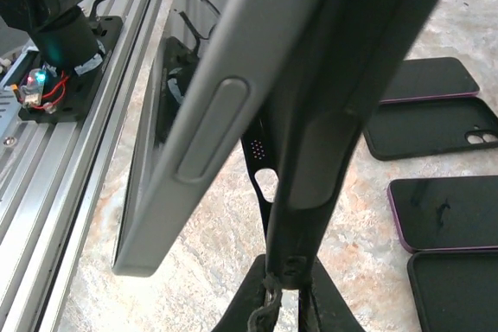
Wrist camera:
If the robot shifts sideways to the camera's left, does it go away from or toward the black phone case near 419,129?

away from

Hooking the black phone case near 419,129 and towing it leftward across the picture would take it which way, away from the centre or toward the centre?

toward the centre

